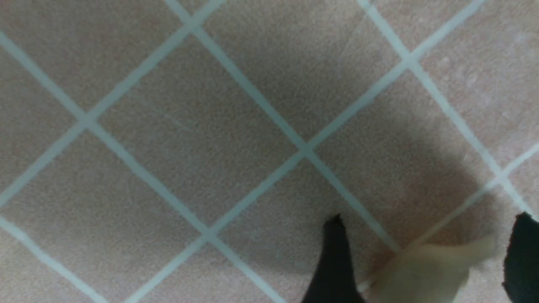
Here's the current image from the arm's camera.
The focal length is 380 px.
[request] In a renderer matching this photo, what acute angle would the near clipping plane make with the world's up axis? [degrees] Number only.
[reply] 78
